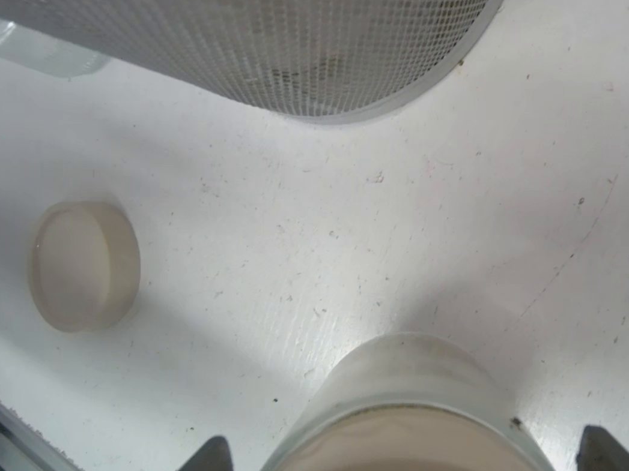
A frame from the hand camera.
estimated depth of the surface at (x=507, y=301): 0.174 metres
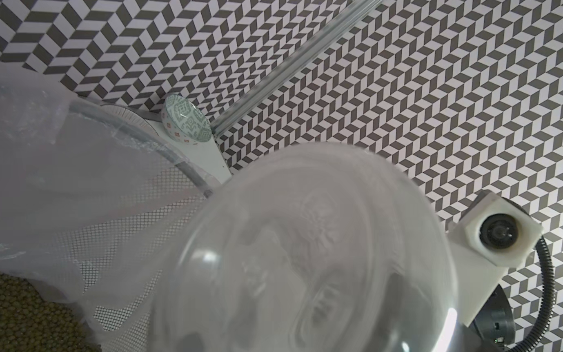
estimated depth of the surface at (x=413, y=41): 0.636 metres
